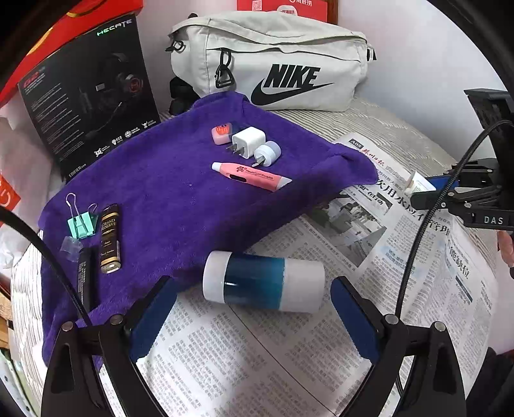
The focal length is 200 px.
1. How wide does the hand have to open to take the round white plug?
22 millimeters
2. How much distance separates the camera from the dark gold-lettered tube?
154 millimeters
3. In this image, which is closer: the square white charger or the blue-and-white bottle?
The blue-and-white bottle
4. What's the camera depth reading for the purple towel?
185 millimeters
5. Quick one: depth of the small pink eraser-like block?
225 millimeters
6. Find the distance between the square white charger at (248, 141) and the round white plug at (267, 153).
27 millimeters
7. Which sits further from the lens, the pink marker or the pale Nike bag?
The pale Nike bag
